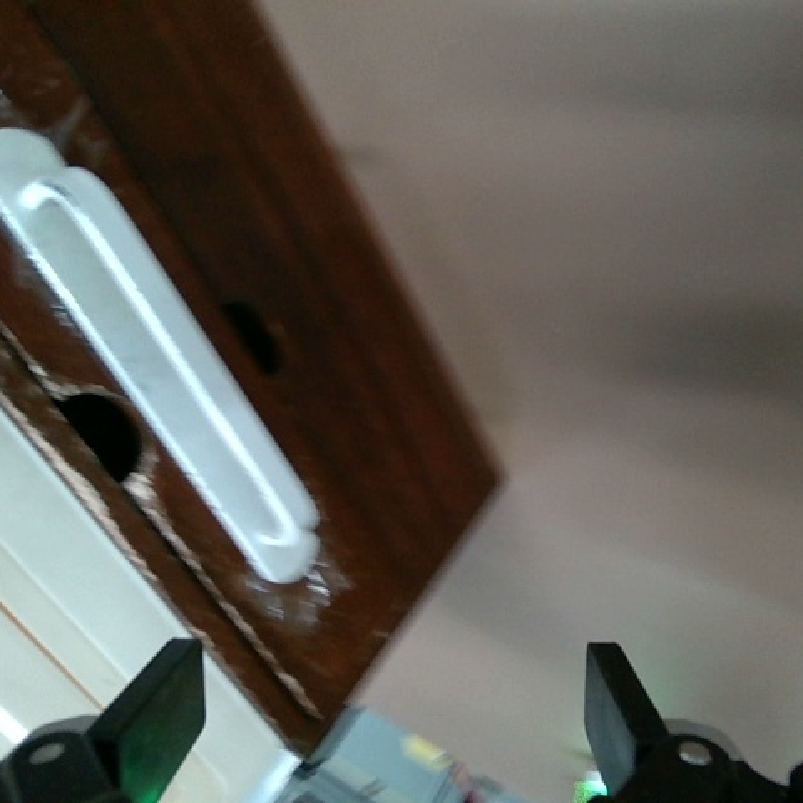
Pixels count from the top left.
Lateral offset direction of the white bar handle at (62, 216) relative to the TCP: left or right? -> left
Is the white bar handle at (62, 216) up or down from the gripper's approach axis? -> up
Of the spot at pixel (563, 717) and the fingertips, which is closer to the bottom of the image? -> the spot at pixel (563, 717)
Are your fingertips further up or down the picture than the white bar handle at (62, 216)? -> down
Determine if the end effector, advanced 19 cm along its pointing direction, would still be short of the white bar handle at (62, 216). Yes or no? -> no
